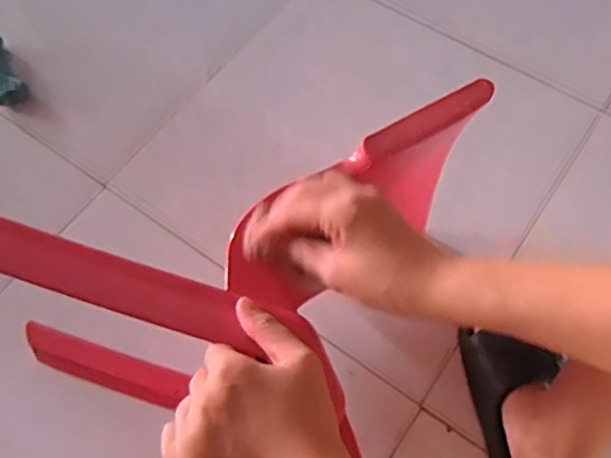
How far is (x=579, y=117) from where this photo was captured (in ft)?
2.93

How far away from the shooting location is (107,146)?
35.20 inches

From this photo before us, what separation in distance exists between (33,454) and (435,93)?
2.352 ft

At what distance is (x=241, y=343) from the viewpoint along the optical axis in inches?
15.71

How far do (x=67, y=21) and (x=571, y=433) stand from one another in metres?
0.96

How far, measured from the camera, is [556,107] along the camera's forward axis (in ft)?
2.95

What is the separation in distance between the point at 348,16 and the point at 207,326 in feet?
2.41

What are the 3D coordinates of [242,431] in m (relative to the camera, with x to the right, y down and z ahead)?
(-0.036, 0.115, 0.347)

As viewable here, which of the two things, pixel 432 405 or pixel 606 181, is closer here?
pixel 432 405

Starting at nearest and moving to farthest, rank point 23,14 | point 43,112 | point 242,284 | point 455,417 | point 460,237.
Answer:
point 242,284
point 455,417
point 460,237
point 43,112
point 23,14

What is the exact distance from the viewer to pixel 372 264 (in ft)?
1.30

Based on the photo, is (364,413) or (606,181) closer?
(364,413)

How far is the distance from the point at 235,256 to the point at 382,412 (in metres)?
0.35

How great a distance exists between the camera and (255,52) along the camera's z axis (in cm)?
95.1

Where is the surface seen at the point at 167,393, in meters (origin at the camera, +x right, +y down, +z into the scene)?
(-0.161, 0.192, 0.714)

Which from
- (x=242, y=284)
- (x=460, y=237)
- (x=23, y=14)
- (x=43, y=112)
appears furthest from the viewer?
(x=23, y=14)

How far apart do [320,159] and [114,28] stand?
438 millimetres

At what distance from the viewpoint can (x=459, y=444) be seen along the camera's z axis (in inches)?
27.61

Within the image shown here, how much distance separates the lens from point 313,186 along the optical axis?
433 millimetres

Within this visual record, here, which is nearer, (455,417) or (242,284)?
(242,284)

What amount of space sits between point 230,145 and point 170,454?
1.937ft

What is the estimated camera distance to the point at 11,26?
3.367 feet

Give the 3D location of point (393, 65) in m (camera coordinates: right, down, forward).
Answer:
(0.137, -0.255, 0.954)
